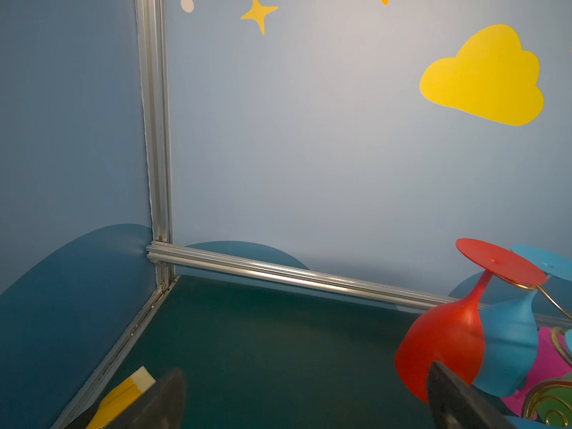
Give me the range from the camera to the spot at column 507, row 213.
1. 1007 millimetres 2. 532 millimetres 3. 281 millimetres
2
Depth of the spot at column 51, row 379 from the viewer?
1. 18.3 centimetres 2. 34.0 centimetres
2
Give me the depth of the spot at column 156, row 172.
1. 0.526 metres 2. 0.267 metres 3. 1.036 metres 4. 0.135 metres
1
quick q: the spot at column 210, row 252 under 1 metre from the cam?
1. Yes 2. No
1
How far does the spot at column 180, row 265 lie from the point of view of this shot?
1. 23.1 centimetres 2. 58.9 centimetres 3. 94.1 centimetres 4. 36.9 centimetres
2
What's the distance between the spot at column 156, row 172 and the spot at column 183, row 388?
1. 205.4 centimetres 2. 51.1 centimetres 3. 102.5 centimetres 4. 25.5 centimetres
2
